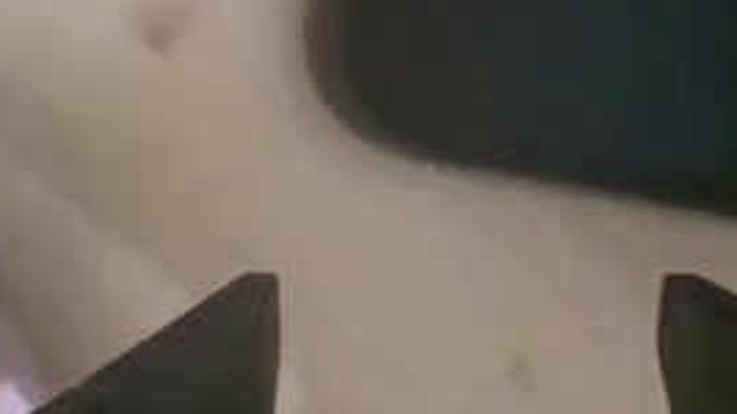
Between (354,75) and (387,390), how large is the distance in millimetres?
106

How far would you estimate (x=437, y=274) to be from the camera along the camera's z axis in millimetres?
280

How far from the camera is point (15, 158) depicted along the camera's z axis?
9.89 inches

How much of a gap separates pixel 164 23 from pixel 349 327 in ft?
0.34

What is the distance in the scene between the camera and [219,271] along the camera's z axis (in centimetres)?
26.7

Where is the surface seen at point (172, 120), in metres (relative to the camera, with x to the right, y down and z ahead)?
(-0.055, -0.025, 0.256)

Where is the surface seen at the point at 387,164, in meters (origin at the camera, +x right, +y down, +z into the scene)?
(0.006, -0.013, 0.270)

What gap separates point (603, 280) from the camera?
0.29 m

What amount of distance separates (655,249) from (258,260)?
12.9 cm

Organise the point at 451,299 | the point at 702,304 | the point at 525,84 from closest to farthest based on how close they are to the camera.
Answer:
the point at 702,304 → the point at 525,84 → the point at 451,299

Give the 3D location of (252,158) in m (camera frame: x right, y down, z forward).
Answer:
(-0.033, -0.014, 0.262)

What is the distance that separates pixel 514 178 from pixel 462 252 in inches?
1.60

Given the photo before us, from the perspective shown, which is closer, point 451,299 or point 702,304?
point 702,304

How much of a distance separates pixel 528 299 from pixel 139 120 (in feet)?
0.43

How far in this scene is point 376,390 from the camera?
28.3cm

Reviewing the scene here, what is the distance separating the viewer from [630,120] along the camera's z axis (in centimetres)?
24.7

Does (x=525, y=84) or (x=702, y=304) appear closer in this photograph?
(x=702, y=304)

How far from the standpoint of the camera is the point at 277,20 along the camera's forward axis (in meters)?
0.26

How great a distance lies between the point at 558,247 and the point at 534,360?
38mm

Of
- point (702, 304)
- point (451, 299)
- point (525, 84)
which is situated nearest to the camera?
point (702, 304)

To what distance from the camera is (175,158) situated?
0.26m

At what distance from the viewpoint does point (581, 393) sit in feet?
0.97
